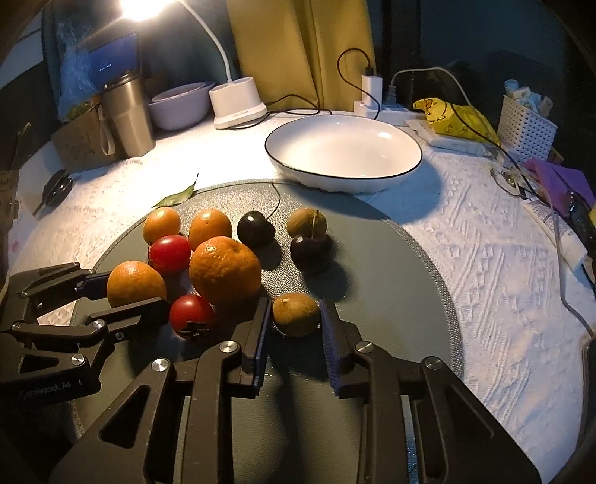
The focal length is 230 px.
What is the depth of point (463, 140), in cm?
25.7
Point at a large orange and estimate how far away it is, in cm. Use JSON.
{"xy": [224, 271], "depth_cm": 11.8}
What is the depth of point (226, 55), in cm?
31.7
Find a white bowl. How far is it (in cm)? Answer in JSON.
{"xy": [345, 151], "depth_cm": 26.0}
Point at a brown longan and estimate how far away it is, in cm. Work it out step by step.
Pixel: (297, 314)
Edge pixels: (296, 292), (296, 337)
Apparent size = 337 − 292 = 45 px
True size ≈ 2.3 cm
Distance from the camera = focal length × true size ÷ apparent size = 230 × 2.3 ÷ 45 = 11.8 cm
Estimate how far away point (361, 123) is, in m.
0.282
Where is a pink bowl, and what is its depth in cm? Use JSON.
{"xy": [181, 104], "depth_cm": 33.5}
